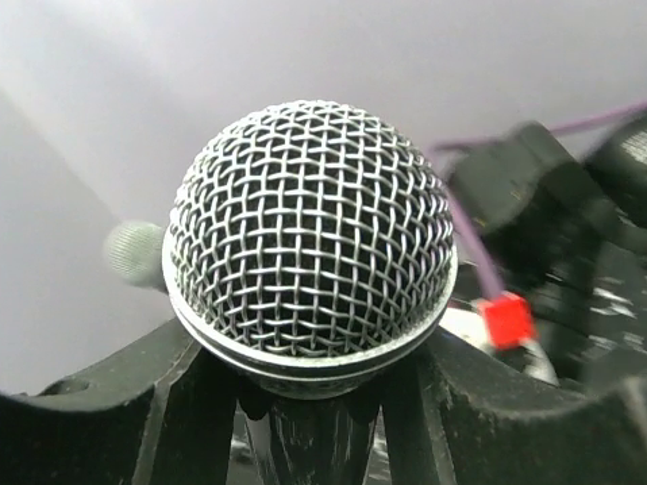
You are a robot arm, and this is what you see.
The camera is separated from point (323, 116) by 88 millimetres.
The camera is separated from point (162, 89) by 657 millimetres.
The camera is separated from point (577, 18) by 542 millimetres.
